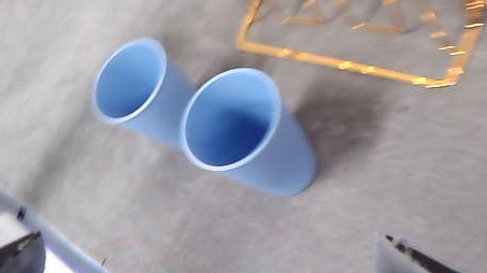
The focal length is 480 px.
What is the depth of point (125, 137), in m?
0.560
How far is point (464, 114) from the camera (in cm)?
37.4
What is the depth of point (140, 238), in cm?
49.2
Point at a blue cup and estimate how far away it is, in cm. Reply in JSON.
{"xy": [123, 100], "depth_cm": 47.7}
